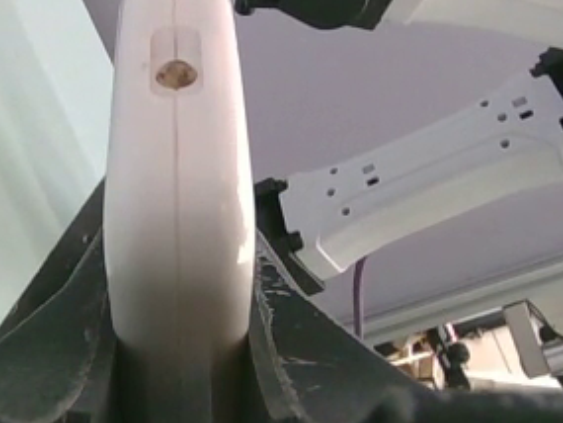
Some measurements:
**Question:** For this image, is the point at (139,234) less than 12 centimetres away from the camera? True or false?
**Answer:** True.

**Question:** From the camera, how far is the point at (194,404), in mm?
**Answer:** Roughly 99 millimetres.

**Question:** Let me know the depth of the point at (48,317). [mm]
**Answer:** Roughly 100 millimetres.

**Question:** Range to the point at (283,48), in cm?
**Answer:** Roughly 81.7 centimetres.

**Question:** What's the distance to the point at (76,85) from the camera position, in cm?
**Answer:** Roughly 64.1 centimetres.

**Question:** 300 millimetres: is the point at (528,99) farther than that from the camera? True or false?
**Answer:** True.

